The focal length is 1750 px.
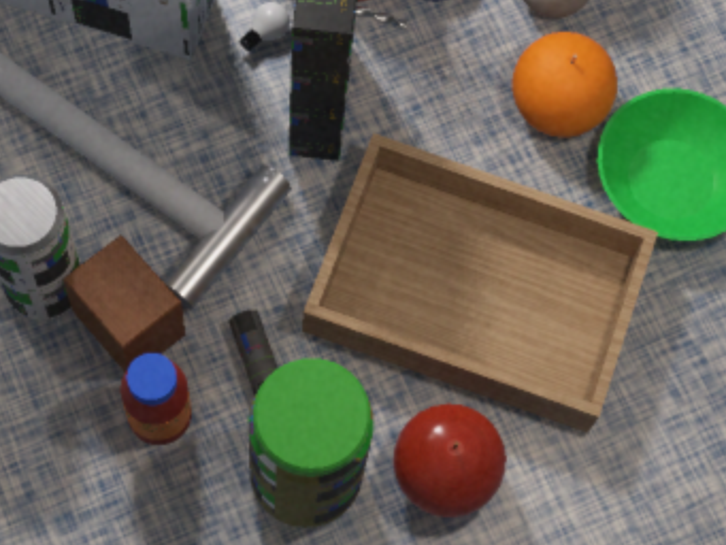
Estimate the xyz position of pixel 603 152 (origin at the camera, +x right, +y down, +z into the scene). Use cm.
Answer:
(16.8, -8.4, 121.5)

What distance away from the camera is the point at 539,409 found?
1.17 m

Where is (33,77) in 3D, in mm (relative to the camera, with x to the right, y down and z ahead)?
(-230, -136, 1221)

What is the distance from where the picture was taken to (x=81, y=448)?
1.15 meters

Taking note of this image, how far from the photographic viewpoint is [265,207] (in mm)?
1195

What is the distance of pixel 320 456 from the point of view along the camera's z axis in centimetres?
100.7

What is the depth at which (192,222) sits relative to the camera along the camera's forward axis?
3.900 feet

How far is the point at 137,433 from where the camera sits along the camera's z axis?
114.6cm

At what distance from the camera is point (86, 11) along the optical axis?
1233 mm

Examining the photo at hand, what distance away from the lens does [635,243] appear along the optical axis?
3.919 feet

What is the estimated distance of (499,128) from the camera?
1.25 meters

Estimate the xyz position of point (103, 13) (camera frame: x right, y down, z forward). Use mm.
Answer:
(-182, -181, 1228)
